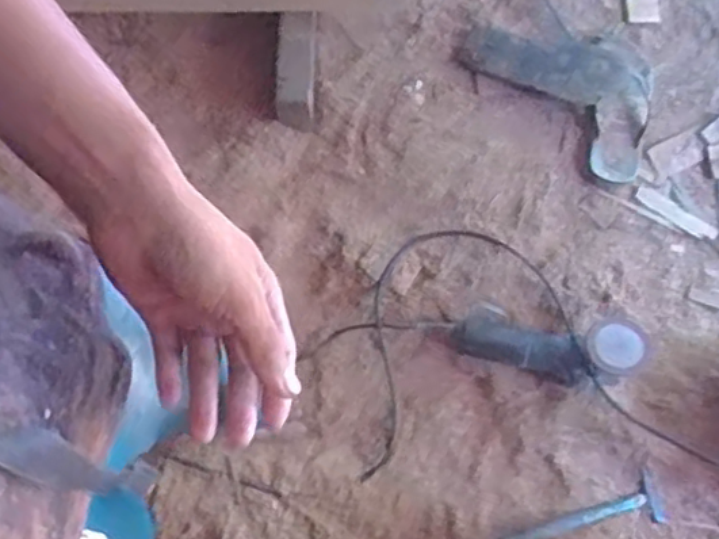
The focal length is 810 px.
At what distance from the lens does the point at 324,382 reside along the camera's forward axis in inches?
49.64

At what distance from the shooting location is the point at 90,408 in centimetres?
47.4

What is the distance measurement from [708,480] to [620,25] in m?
0.674

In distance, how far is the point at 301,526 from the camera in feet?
3.983

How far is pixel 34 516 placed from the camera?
1.332 ft

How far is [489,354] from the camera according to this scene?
120.8cm

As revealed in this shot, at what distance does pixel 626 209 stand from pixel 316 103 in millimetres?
514

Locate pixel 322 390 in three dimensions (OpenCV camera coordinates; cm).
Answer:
(-5.6, 18.8, 125.8)

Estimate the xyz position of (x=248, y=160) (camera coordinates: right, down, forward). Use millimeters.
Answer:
(-179, -176, 1322)

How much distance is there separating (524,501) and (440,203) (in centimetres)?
47.0

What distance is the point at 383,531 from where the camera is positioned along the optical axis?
120.9 centimetres

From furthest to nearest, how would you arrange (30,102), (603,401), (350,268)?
(350,268) → (603,401) → (30,102)

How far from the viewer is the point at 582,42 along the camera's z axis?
1225 millimetres

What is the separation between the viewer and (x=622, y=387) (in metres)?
1.127

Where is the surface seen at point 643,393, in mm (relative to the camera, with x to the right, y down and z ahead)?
(408, 178, 1153)

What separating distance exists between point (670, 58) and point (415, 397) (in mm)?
634

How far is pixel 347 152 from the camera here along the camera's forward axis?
130.3 cm

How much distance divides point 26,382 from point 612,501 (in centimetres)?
95.8

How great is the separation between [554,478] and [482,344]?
0.725 ft

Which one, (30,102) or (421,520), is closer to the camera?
(30,102)

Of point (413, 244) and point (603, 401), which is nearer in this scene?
point (603, 401)

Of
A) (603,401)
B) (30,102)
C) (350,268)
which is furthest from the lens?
(350,268)

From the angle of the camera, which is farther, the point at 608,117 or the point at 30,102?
the point at 608,117
